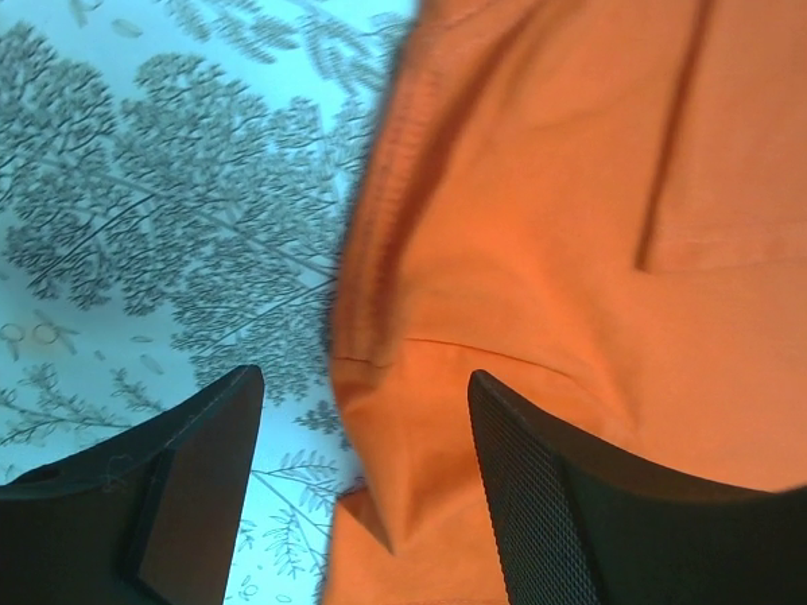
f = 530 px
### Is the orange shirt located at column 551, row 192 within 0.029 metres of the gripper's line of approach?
no

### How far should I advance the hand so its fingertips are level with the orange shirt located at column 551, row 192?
68 millimetres

